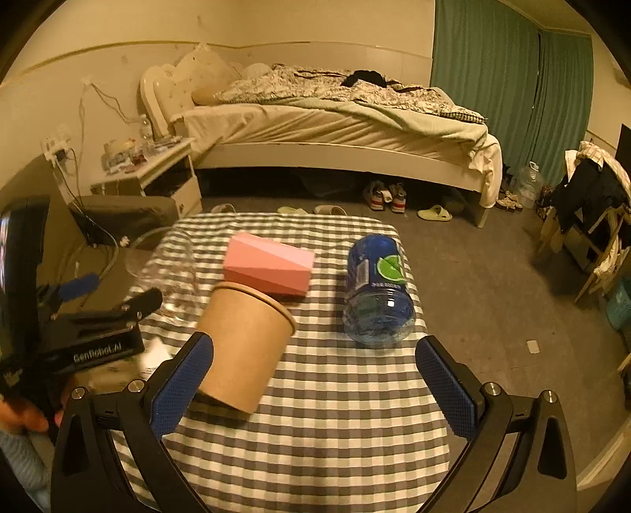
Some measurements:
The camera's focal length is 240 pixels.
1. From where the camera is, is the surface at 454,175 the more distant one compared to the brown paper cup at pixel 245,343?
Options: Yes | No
Yes
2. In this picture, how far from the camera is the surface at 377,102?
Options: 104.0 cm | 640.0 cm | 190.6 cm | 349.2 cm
104.0 cm
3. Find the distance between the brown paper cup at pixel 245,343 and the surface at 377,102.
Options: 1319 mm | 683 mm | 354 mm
1319 mm
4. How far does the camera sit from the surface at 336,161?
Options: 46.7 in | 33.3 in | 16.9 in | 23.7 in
46.7 in
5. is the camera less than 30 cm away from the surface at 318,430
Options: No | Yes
Yes
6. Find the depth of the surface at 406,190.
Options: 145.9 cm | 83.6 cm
145.9 cm
